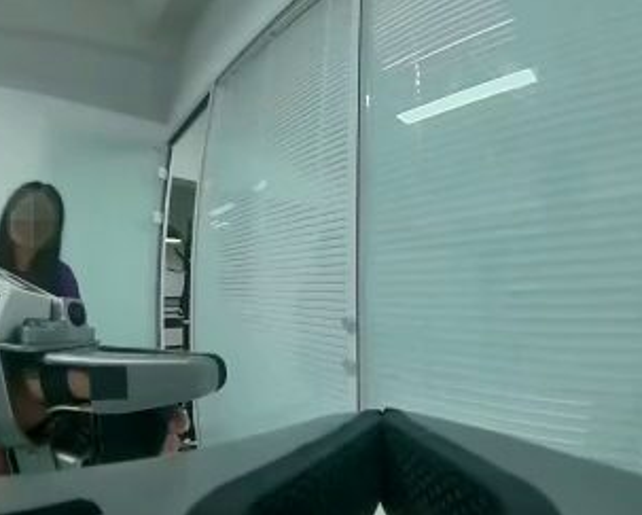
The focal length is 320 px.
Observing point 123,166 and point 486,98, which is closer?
point 486,98

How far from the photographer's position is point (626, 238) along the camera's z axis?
1.047 ft

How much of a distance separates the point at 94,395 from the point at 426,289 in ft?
1.727

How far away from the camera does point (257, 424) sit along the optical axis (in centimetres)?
98.5

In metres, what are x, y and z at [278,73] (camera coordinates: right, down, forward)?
(-0.171, -0.672, 1.093)

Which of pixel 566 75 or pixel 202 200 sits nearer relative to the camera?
pixel 566 75

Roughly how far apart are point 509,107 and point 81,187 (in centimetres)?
232.7

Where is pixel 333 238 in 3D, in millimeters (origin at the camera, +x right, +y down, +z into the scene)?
(30, -47, 789)

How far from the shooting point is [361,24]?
771mm

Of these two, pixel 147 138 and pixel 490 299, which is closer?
pixel 490 299

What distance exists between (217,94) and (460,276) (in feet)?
5.019

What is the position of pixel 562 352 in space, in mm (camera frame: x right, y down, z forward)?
(347, 142, 374)

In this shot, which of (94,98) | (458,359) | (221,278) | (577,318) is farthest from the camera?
(94,98)

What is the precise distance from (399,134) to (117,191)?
204.5cm

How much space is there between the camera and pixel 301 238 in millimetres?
885

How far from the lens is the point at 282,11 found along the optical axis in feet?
3.588

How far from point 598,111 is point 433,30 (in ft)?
1.350

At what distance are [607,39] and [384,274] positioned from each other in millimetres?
589

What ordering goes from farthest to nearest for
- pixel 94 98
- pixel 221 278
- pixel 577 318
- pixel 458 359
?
pixel 94 98
pixel 221 278
pixel 458 359
pixel 577 318

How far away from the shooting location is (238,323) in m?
1.105

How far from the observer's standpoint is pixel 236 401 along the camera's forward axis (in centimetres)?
109.6

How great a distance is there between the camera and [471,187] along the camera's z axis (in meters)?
0.514

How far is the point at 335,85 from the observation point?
2.771ft
